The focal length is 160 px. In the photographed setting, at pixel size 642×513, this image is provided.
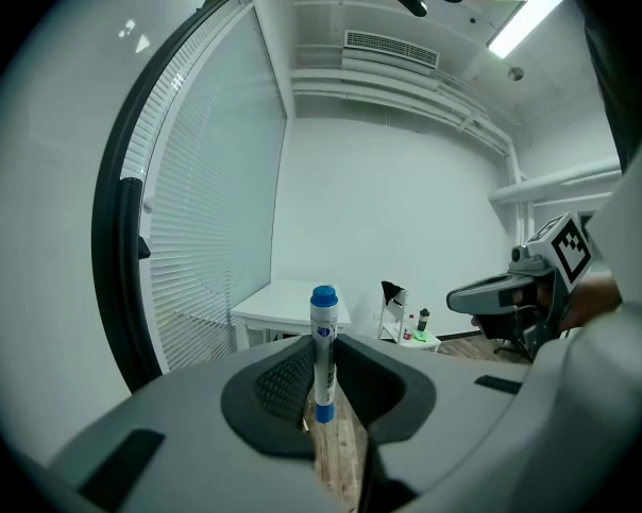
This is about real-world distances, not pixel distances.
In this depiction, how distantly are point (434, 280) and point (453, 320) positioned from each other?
689mm

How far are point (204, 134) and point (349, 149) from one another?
1512mm

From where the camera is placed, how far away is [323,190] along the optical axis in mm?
1540

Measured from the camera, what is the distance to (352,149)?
1.542 meters

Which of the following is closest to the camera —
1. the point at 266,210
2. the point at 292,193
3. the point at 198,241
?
the point at 198,241

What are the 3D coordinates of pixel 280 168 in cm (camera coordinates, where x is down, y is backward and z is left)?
(-81.2, -134.6, 37.3)

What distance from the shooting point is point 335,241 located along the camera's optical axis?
1569 mm

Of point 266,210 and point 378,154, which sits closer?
point 266,210

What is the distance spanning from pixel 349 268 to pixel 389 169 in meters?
1.170

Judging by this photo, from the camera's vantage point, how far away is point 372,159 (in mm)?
1553

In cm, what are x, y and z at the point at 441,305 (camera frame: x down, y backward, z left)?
(59.4, -165.2, -148.0)

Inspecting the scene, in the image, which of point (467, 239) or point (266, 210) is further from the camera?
point (467, 239)

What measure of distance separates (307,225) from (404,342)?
1.319 m

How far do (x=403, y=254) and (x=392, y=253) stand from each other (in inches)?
5.02

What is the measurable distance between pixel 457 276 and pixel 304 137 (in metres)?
2.427

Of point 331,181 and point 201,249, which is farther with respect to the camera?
point 331,181

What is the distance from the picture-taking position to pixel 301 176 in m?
1.523

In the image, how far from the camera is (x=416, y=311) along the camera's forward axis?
165.0 centimetres

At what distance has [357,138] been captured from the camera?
5.051 feet

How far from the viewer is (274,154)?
1178mm

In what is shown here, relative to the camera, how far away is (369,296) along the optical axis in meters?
1.630

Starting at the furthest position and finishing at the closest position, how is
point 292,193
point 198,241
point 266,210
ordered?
point 292,193 → point 266,210 → point 198,241

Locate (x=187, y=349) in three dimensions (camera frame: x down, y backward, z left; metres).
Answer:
(0.333, -0.423, 0.477)
